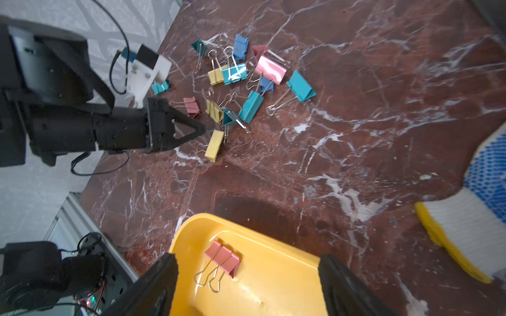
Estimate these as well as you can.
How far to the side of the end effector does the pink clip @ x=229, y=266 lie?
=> From here, 2.6 centimeters to the left.
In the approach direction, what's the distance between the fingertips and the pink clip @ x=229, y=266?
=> Approx. 9.6 centimeters.
